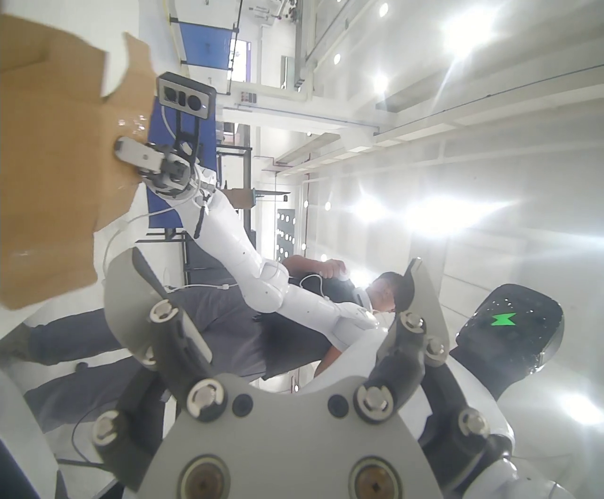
nearer item, the point at <459, 400> vs the carton near <57, 166> ... The point at <459, 400>
the point at <337, 196> depth ... 6.90 metres
camera range to the point at <372, 256> ... 5.93 metres
the carton near <57, 166> to the point at <446, 107> dist ... 5.82 metres
the point at <137, 237> z distance from camera ... 0.53 metres
camera range to the point at <446, 107> ... 4.22 metres
the point at <153, 27> depth ... 2.70 metres
